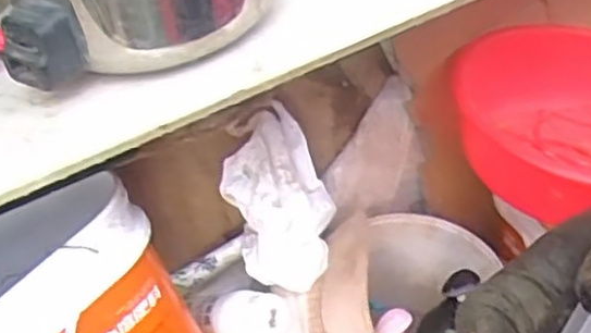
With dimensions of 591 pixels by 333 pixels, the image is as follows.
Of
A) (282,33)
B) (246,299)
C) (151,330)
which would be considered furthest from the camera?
(246,299)

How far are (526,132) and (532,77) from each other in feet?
0.270

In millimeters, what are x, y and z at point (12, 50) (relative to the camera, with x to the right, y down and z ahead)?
(-213, -87, 582)

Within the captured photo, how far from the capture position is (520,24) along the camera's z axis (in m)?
1.194

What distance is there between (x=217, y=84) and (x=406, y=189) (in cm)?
61.4

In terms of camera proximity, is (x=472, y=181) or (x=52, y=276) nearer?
(x=52, y=276)

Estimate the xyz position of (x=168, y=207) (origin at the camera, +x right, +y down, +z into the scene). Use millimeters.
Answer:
(-169, 54, 1023)

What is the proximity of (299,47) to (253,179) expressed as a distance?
26.1 cm

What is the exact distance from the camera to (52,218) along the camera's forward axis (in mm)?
847

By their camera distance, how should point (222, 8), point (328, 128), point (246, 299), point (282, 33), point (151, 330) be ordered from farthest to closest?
point (328, 128) → point (246, 299) → point (151, 330) → point (282, 33) → point (222, 8)

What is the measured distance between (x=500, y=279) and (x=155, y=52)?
39.3 cm

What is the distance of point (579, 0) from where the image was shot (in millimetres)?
1243

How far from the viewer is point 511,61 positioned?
3.873ft

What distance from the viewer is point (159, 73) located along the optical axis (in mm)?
616

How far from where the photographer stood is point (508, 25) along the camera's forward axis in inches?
46.67

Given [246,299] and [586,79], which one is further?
[586,79]

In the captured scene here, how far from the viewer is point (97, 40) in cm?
58.9

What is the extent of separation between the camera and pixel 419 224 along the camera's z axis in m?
1.094

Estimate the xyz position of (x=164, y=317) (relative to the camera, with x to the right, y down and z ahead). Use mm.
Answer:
(-135, 155, 792)

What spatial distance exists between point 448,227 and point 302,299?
9.83 inches

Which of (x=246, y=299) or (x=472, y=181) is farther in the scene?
(x=472, y=181)

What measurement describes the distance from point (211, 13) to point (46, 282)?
28.5 centimetres

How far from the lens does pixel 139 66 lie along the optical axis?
60.9cm
